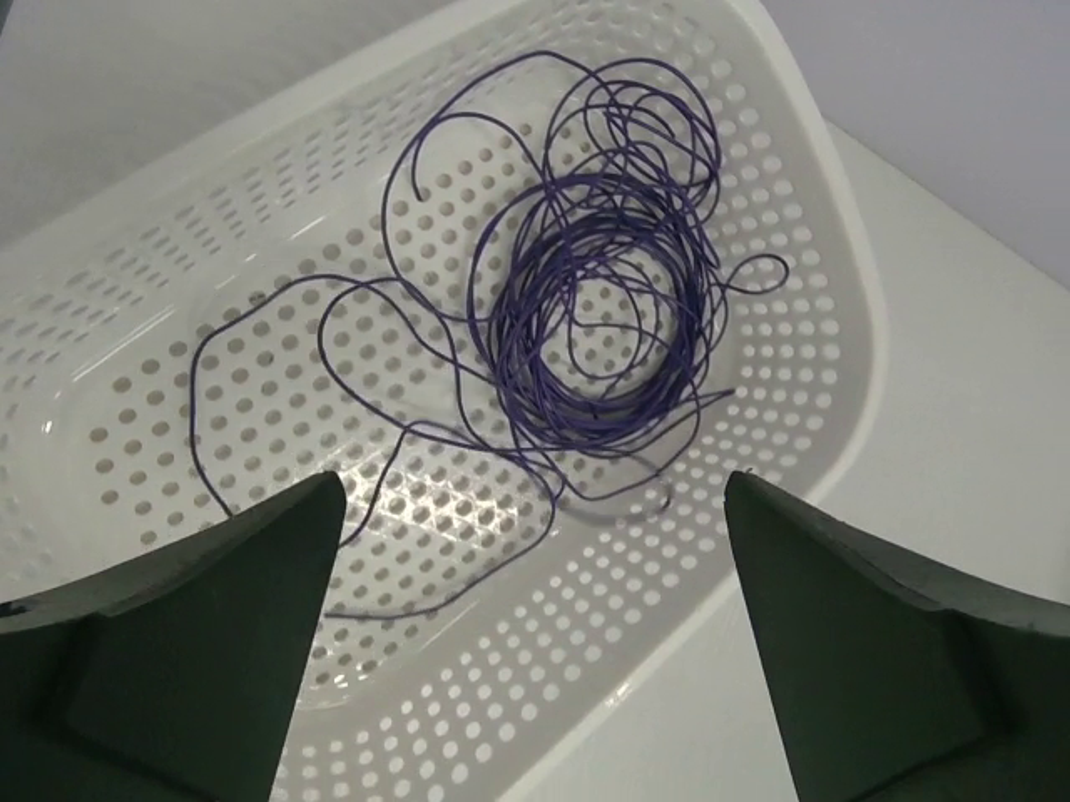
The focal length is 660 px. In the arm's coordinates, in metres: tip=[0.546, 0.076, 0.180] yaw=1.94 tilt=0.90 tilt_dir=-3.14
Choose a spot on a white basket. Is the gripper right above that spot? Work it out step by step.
White basket: pixel (437, 709)
Where the gripper would land: (390, 427)
Offset right in the image ~ 0.013 m
Offset up in the image ~ -0.123 m
Image right, in the arm's axes = (cos(yaw), sin(yaw)) = (cos(1.94), sin(1.94)) = (-0.361, 0.933)
Image up, in the arm's axes = (-sin(yaw), cos(yaw)) = (-0.933, -0.361)
Move = offset right * image right + offset up * image up = 0.013 * (-0.361, 0.933) + (-0.123) * (-0.933, -0.361) = (0.110, 0.057) m
Goal = tip + move = (0.546, 0.076) + (0.110, 0.057) = (0.656, 0.133) m
Distance to move = sqrt(0.110**2 + 0.057**2) = 0.124 m
Lined up (within 0.02 m)? 0.124 >= 0.02, so no
